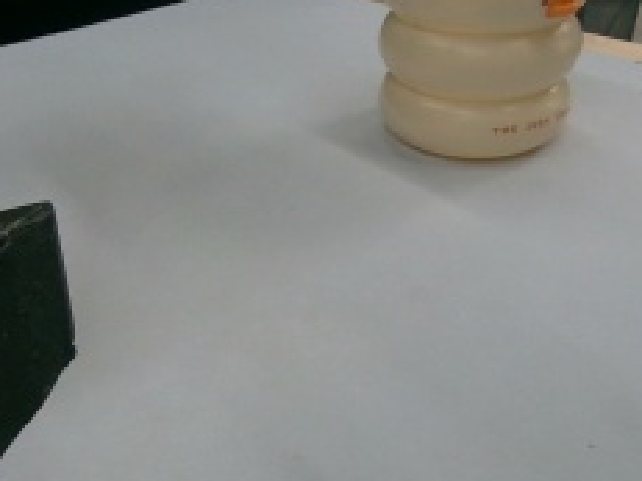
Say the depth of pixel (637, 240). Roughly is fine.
10 in
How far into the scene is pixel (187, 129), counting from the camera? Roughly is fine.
14 in
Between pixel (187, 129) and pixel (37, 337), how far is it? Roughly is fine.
12 in
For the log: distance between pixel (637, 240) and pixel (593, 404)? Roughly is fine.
4 in
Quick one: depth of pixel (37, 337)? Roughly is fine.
3 in
